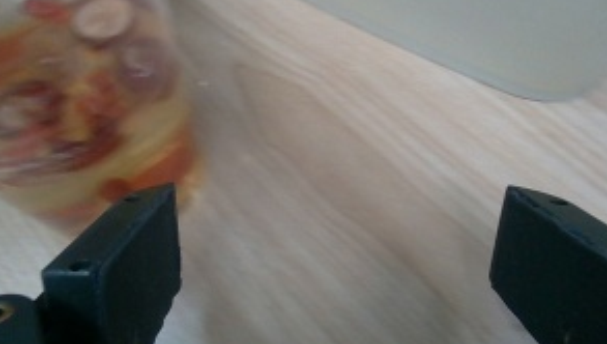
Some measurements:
Question: Check whether the distance from the camera to point (407, 237) is below 30 cm. Answer yes or no.
Answer: Yes.

Question: I'm trying to tell which is farther from the camera, point (380, 177) or point (59, 228).
Answer: The farther one is point (380, 177).

Question: Compute the depth difference, point (326, 280) minus point (148, 175). Roughly is fine.
Answer: By about 2 cm.

Question: does the camera sit more than 20 cm from point (276, 177)
Answer yes or no.
Answer: No.

Question: Tell me the distance from the camera to point (514, 102). Roughly is fine.
Answer: The depth is 15 cm.

Question: How much distance lies between point (514, 102) and point (276, 177), point to point? Roughly is fine.
Answer: roughly 8 cm

